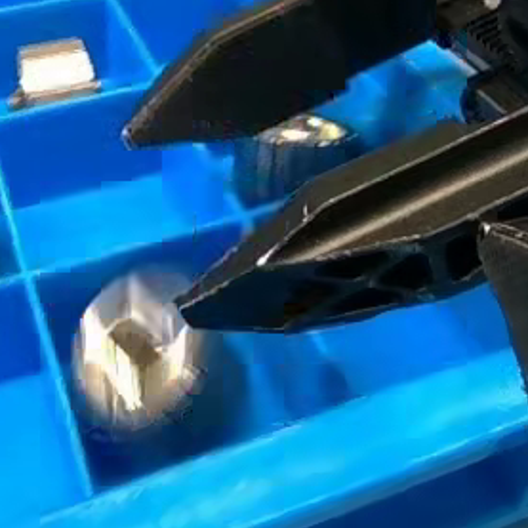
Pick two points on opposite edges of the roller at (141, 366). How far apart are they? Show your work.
Physical size: about 3.4 cm
Endpoints: (112, 280), (161, 424)
Apparent size = sqrt((161 - 112)^2 + (424 - 280)^2) = 152 px
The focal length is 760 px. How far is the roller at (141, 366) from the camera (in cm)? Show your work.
Depth = focal length * physical size / apparent size = 760 * 3.4 / 152 = 17.0 cm
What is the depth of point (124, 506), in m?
0.114
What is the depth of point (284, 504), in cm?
11.4
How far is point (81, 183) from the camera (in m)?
0.242
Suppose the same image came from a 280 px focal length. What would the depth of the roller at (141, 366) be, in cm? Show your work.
Depth = focal length * physical size / apparent size = 280 * 3.4 / 152 = 6.3 cm
